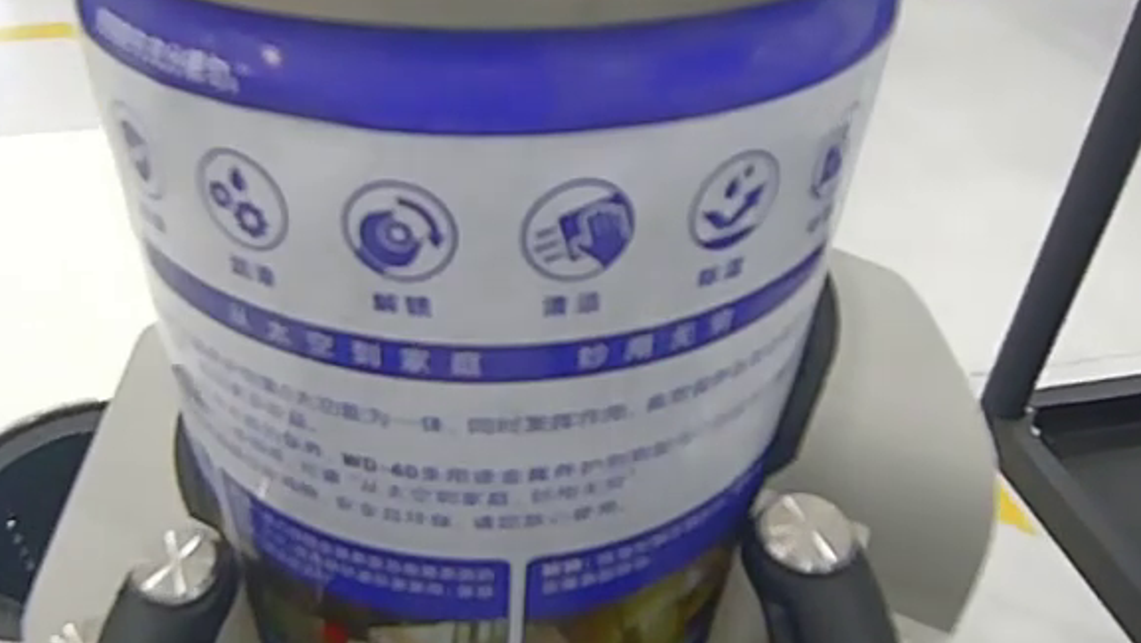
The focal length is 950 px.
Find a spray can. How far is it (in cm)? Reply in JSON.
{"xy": [485, 36], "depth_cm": 5.3}
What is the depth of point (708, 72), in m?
0.056
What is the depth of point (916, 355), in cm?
9.3
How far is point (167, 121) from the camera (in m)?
0.062
